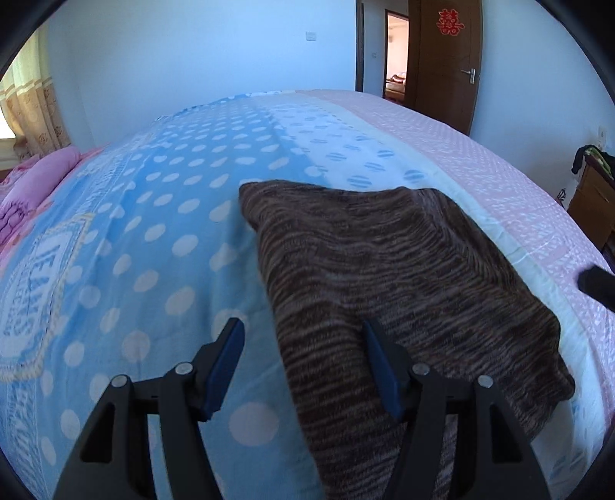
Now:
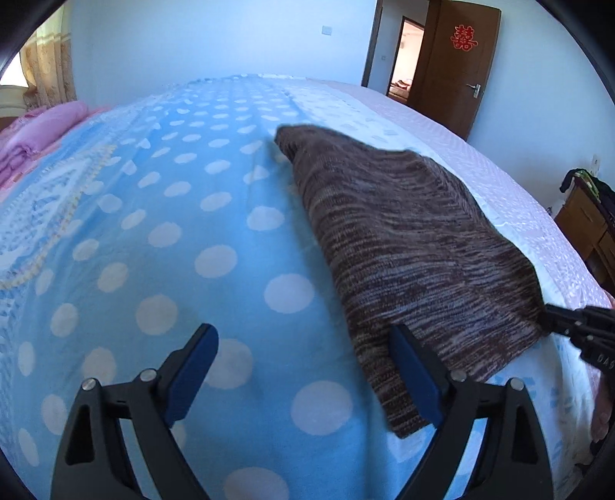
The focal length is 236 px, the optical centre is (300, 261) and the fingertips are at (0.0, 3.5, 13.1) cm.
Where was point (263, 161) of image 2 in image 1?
[230, 236]
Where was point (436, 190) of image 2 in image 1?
[436, 252]
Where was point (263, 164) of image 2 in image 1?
[230, 241]
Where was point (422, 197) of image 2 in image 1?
[416, 269]
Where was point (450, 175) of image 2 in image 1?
[454, 215]
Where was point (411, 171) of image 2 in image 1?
[405, 226]
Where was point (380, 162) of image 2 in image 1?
[365, 220]
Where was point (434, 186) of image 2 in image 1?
[433, 245]
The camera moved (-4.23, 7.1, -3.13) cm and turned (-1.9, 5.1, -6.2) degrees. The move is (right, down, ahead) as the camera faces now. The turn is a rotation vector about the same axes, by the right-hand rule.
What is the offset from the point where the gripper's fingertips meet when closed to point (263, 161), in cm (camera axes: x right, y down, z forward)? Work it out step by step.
In image 1: (230, 236)
Lens distortion: too large to triangulate
Depth by eye ≈ 25.1 cm
Right of the camera ≈ -4.3 cm
Down from the camera ≈ -11.5 cm
Offset = (right, down, depth) - fingertips = (-4.3, -11.5, 25.1) - (0.0, 3.5, 13.1) = (-4.3, -15.0, 12.0) cm
Would closing now pinch that exact spot? no
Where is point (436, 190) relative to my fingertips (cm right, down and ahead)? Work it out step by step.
In image 1: (436, 252)
Lens distortion: too large to triangulate
Depth by eye ≈ 20.5 cm
Right of the camera ≈ 14.0 cm
Down from the camera ≈ -7.3 cm
Offset = (right, down, depth) - fingertips = (14.0, -7.3, 20.5) - (0.0, 3.5, 13.1) = (14.0, -10.8, 7.4) cm
Would closing now pinch that exact spot? no
